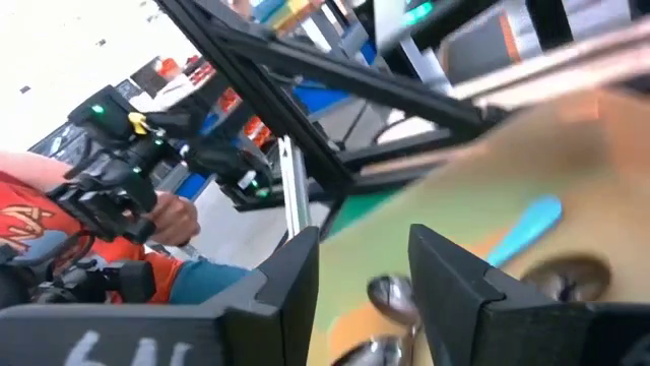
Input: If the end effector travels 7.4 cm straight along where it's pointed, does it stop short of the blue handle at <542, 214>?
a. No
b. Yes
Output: b. Yes
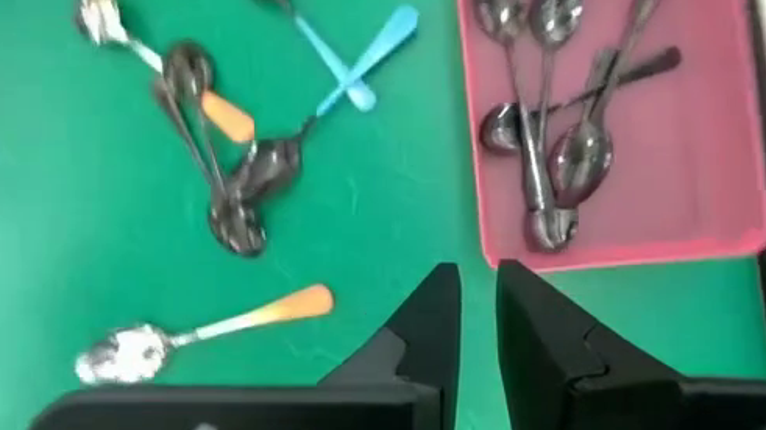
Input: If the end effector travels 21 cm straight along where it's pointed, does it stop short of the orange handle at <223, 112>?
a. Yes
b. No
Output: a. Yes
